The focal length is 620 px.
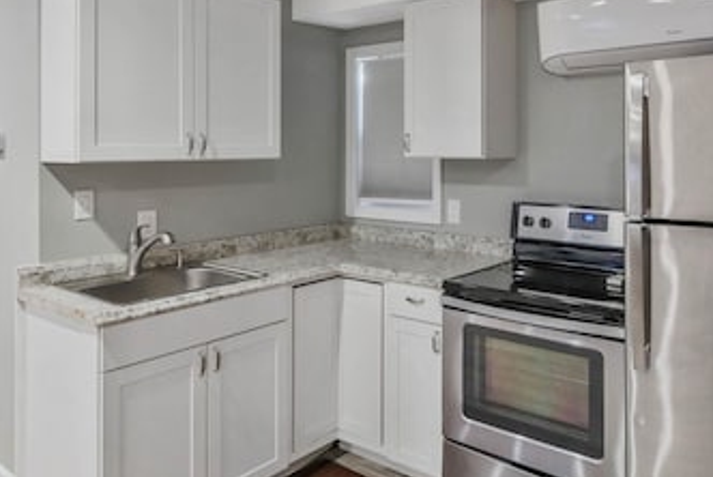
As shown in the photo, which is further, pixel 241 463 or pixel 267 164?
pixel 267 164

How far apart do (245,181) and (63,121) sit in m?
1.03

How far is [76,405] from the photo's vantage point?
2302 mm

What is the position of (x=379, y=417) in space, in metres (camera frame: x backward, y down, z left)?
(-2.85, 0.76, -0.12)

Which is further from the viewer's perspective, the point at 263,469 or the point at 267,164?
the point at 267,164

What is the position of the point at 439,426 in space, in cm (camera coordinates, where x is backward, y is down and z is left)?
(-263, 75, -35)

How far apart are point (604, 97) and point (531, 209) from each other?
596 mm

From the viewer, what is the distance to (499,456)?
2.37 m

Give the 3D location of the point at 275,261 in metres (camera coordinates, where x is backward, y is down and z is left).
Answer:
(-3.10, 0.09, 0.37)

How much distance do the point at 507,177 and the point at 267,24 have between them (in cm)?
137

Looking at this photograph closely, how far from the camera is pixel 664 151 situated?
1716mm

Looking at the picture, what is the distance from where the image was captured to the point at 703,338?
1699 mm

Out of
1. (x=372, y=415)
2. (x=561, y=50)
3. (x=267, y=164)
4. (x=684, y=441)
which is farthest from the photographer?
(x=267, y=164)

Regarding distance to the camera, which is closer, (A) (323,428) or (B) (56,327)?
(B) (56,327)

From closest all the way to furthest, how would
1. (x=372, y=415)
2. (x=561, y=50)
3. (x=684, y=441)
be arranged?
1. (x=684, y=441)
2. (x=561, y=50)
3. (x=372, y=415)

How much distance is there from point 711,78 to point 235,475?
2.22m

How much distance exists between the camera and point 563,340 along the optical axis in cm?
212

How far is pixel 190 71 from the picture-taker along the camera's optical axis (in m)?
2.68

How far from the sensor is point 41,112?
2.51 meters

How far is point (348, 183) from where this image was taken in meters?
3.74

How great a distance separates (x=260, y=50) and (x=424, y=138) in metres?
0.88

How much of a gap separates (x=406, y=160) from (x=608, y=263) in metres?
1.32

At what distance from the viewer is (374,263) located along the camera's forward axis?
2.93 metres
